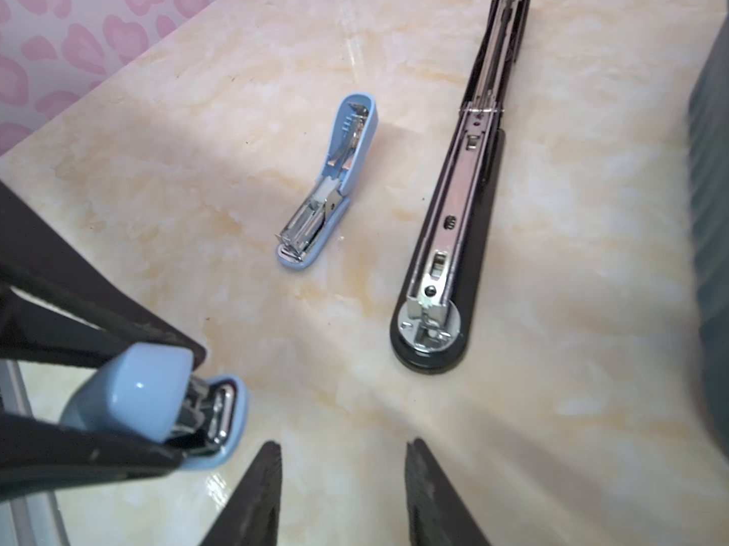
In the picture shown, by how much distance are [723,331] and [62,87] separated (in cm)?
73.4

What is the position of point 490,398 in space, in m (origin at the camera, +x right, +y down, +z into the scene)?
(0.053, 0.050, 0.151)

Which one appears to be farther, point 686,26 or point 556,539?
point 686,26

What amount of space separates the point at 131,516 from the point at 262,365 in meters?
0.09

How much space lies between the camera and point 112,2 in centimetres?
47.6

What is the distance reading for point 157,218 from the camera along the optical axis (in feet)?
0.86

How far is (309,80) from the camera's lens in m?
0.32

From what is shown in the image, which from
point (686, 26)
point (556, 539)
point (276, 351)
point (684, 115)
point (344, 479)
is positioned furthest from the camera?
point (686, 26)

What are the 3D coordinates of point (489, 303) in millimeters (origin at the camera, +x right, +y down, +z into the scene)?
(61, 14, 172)

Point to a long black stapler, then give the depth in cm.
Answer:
[455,198], 17.2 cm

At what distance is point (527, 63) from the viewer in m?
0.26

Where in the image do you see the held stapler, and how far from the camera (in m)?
(142, 386), 0.084 m

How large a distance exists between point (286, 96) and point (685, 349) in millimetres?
320

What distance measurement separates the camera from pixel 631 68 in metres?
0.23

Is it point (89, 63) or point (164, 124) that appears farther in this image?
point (89, 63)

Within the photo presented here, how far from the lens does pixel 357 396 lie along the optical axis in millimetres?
162

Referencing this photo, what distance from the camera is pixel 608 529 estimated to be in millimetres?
124

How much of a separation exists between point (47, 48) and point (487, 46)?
598mm

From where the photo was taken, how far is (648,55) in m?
0.23
